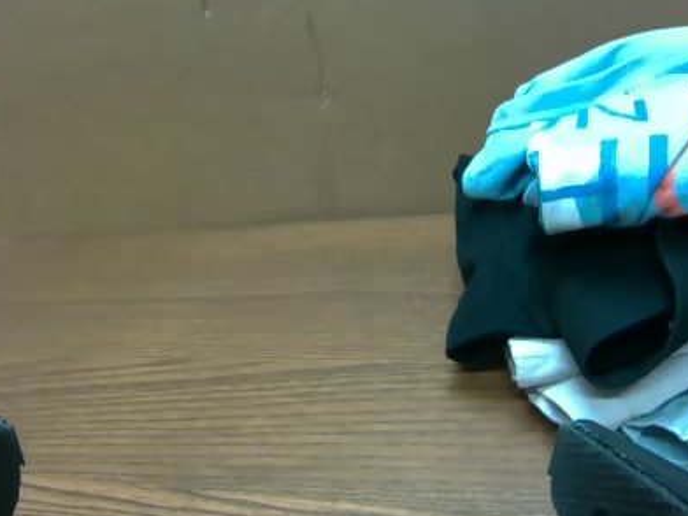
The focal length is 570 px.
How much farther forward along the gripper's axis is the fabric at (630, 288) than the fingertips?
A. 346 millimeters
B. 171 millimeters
B. 171 millimeters
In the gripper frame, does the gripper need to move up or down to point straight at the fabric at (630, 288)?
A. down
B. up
A. down
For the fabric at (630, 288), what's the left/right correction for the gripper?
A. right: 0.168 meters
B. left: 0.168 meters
A. right: 0.168 meters
